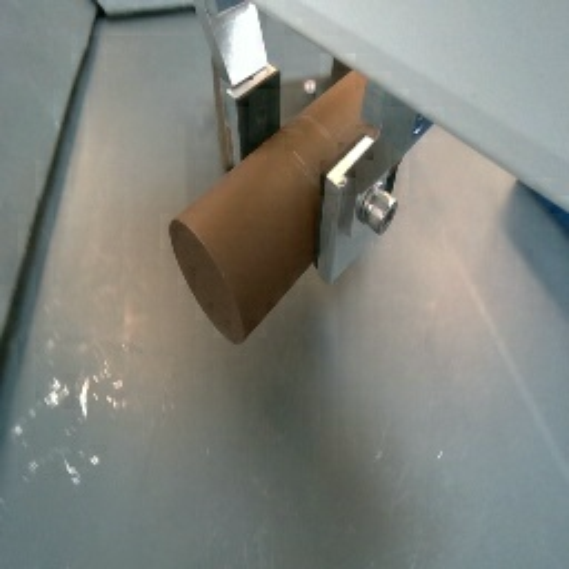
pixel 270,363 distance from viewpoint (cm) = 17.3
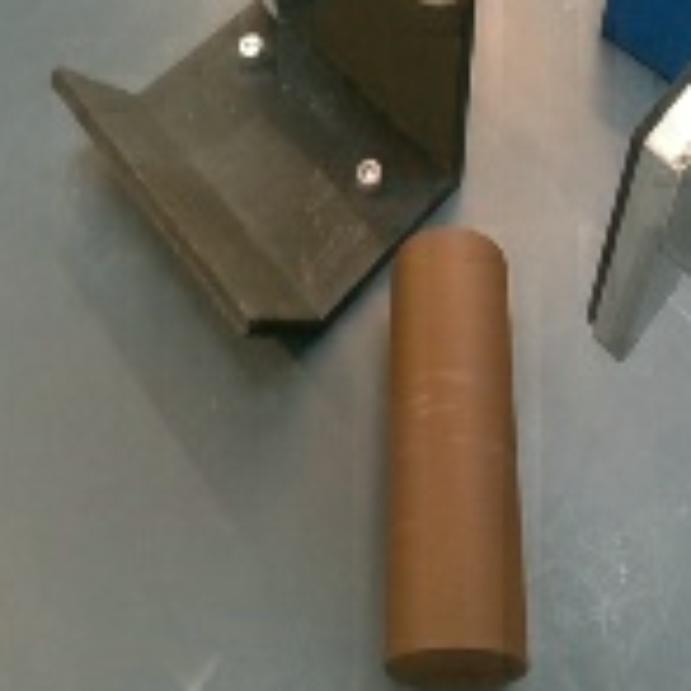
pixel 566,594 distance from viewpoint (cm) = 23.0
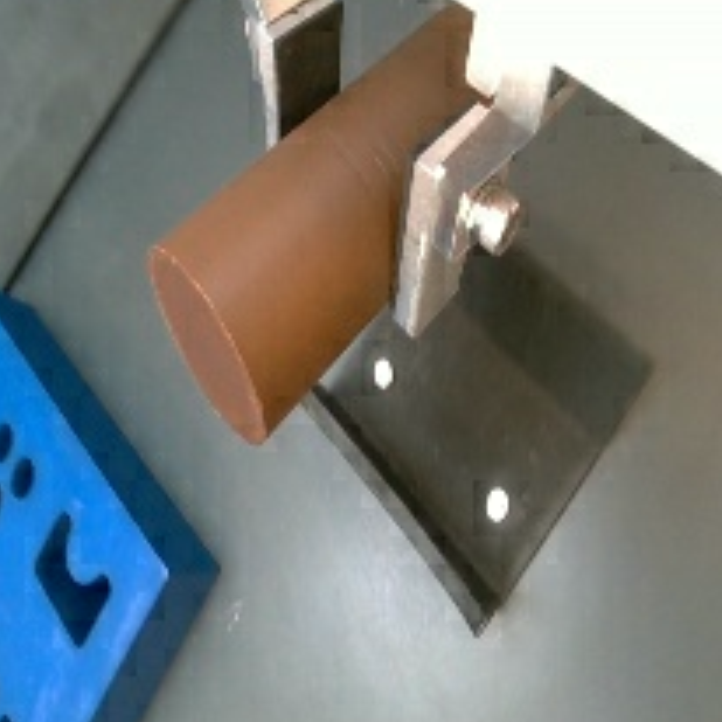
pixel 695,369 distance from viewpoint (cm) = 26.0
